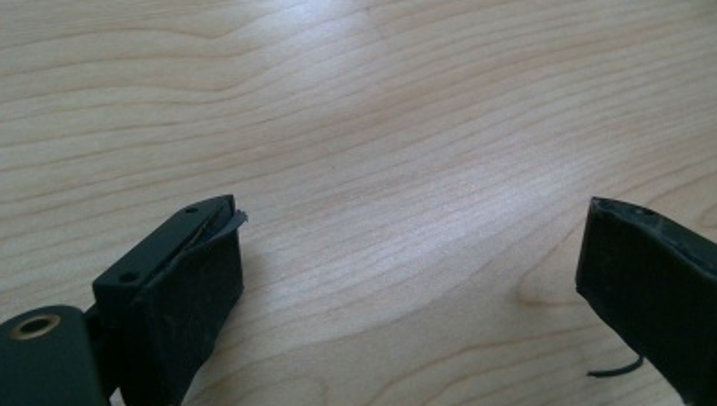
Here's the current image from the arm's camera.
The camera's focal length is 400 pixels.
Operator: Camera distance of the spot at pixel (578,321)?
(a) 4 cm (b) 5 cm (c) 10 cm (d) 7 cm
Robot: (c) 10 cm
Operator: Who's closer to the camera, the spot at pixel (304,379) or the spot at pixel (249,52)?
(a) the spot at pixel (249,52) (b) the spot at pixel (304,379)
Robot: (b) the spot at pixel (304,379)
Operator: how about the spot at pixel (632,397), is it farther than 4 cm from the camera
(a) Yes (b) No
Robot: (a) Yes
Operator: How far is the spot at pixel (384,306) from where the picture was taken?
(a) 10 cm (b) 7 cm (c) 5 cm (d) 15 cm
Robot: (a) 10 cm
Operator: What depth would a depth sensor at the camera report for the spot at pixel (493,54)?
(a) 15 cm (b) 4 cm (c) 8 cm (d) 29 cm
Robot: (a) 15 cm
